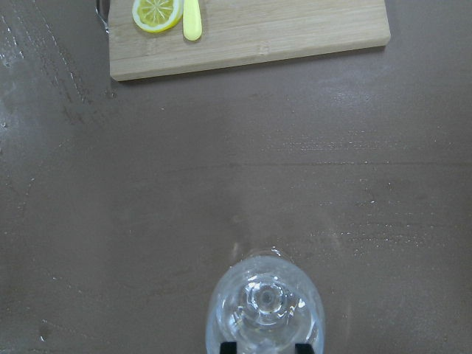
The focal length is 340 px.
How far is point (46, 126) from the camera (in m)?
0.427
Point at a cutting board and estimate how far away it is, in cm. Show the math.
Pixel: (245, 31)
Edges: (109, 40), (388, 40)
Apparent size = 388 - 109 = 279 px
True size ≈ 32.9 cm
Depth = focal length × true size / apparent size = 340 × 32.9 / 279 = 40.1 cm
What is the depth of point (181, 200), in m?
0.395
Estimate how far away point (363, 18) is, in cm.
38.9
